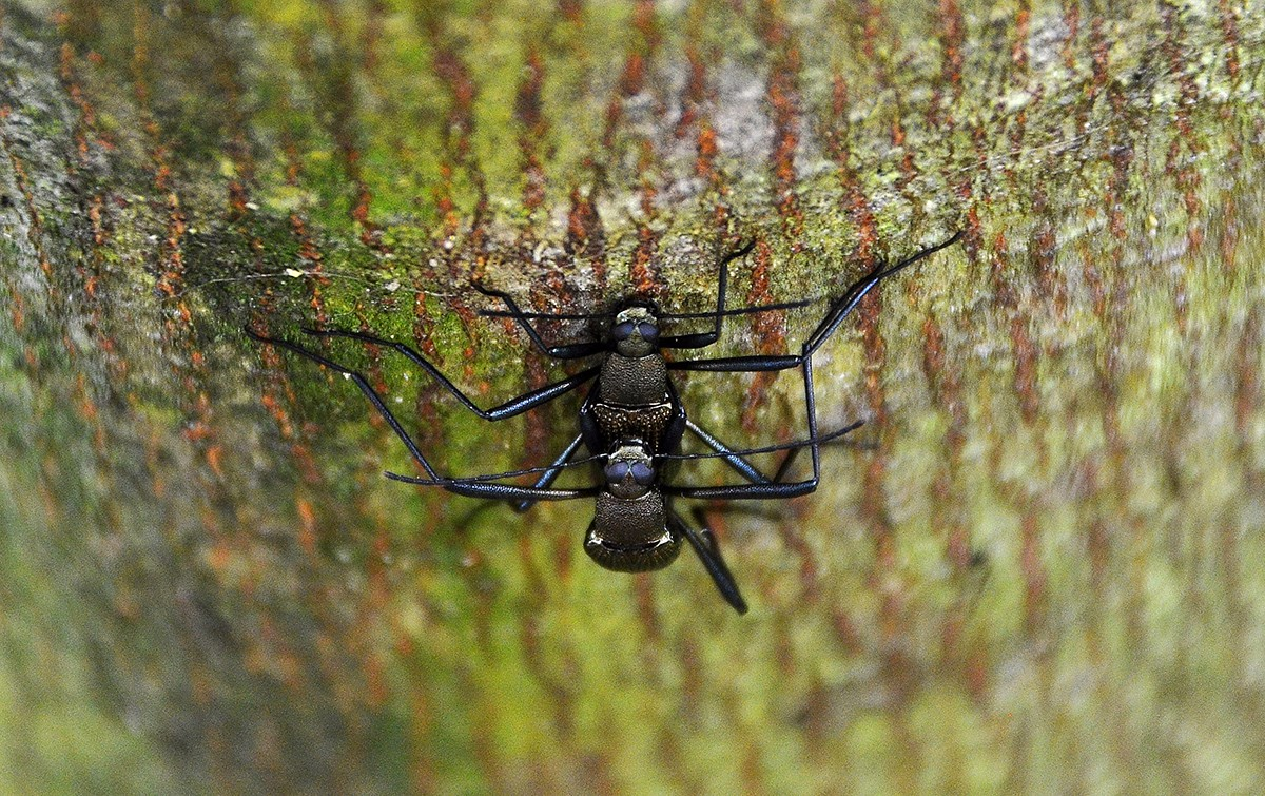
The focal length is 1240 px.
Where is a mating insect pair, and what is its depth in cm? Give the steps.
Pixel: (631, 425)
Endpoints: (257, 340), (854, 425)
Apparent size = √((854 − 257)² + (425 − 340)²) = 603 px
Physical size ≈ 3.1 cm
Distance = focal length × physical size ÷ apparent size = 1240 × 3.1 ÷ 603 = 6.4 cm
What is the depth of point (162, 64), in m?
0.04
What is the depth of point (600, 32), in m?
0.04
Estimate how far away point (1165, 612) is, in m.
0.06
